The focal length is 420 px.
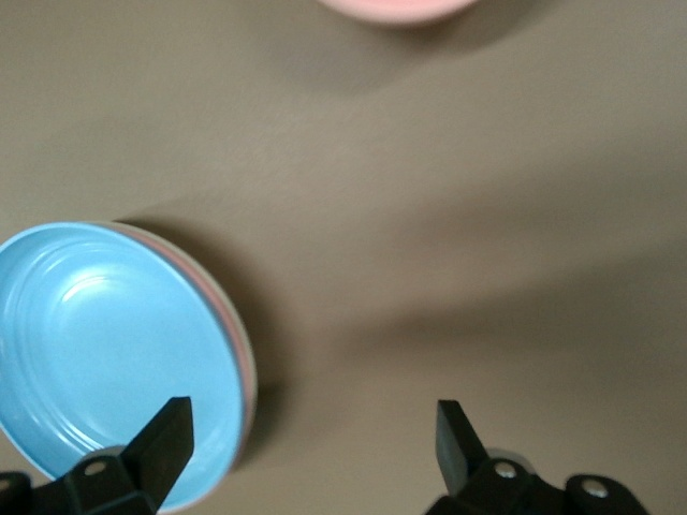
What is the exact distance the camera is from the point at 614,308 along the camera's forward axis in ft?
0.77

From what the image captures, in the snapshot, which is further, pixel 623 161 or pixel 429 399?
pixel 429 399

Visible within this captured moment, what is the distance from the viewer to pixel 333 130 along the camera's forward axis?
242 mm

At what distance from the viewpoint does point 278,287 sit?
0.27 meters

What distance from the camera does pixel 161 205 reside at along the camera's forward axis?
0.889 feet

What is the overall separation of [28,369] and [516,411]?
0.33 meters

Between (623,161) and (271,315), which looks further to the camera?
(271,315)

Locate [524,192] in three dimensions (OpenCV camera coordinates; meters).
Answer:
(0.099, -0.037, 0.230)

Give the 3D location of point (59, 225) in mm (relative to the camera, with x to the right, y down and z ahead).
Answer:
(-166, -19, 238)

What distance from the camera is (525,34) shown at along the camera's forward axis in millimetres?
214

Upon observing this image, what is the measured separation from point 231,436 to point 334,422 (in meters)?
0.07

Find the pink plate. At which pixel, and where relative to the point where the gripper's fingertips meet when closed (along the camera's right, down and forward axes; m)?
(246, 370), offset (-0.049, 0.007, 0.085)

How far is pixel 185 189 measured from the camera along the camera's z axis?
0.872ft

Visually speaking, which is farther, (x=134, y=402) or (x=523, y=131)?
(x=134, y=402)

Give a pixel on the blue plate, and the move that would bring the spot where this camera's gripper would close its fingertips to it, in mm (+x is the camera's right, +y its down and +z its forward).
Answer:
(107, 355), offset (-153, 7, 120)

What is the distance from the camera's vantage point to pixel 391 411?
27.1 cm

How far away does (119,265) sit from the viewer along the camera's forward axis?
10.48 inches

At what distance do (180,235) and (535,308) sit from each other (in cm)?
22.6

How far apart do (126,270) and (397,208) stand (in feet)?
0.58
